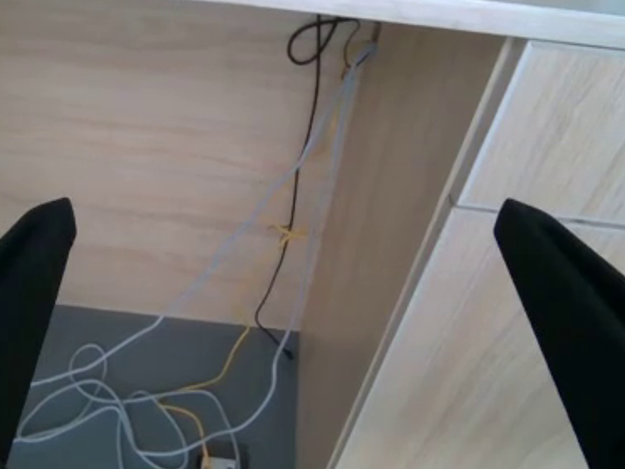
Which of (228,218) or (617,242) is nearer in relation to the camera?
(617,242)

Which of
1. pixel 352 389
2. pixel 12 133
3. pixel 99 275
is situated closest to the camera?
pixel 352 389

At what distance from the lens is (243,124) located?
91.3 cm

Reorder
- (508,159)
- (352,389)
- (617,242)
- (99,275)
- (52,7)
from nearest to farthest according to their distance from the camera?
1. (508,159)
2. (617,242)
3. (352,389)
4. (52,7)
5. (99,275)

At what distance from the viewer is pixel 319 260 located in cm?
105.3

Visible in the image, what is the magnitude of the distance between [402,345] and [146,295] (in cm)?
80.4

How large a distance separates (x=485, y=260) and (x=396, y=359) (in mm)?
150

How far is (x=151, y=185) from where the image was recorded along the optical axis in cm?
99.4

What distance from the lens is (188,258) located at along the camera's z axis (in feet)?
3.672

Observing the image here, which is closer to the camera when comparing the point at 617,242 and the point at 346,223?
the point at 617,242

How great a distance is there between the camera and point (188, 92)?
0.874 m

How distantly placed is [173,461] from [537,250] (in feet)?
3.439

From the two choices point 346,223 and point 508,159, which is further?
point 346,223

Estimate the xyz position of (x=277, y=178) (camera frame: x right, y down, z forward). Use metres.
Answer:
(-0.065, -0.099, 0.984)

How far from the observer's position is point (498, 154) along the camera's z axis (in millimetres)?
386

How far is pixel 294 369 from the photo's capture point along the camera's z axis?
118.9 centimetres

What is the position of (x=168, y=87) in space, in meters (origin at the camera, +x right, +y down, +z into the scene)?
(-0.229, -0.233, 0.867)

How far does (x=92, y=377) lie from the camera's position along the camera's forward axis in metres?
1.109

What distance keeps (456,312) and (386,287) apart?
0.086m

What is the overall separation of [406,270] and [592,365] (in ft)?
1.327

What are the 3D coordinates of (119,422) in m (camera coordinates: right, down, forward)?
(-0.377, 0.368, 1.057)

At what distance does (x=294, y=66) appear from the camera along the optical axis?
2.779 ft

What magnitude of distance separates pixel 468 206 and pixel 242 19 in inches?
20.74
